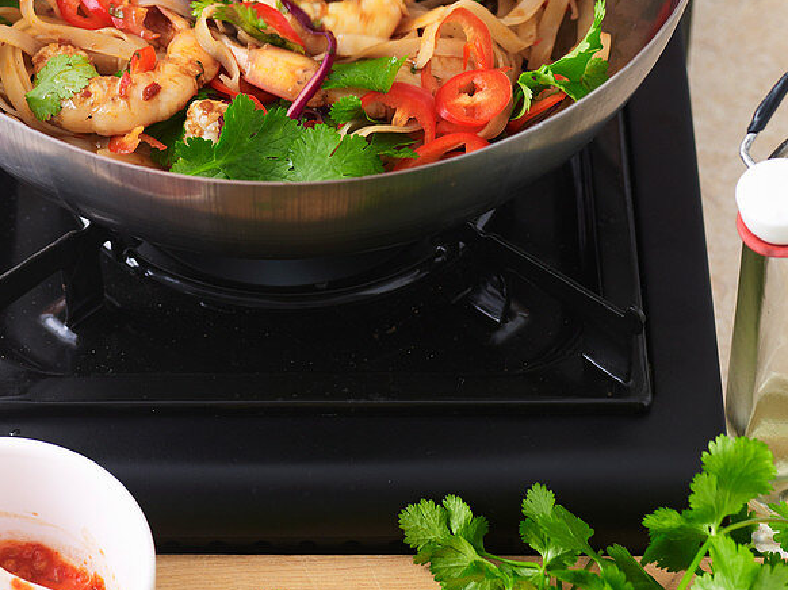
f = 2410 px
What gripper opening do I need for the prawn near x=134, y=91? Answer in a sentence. The real width of the prawn near x=134, y=91 is roughly 1.9 centimetres.
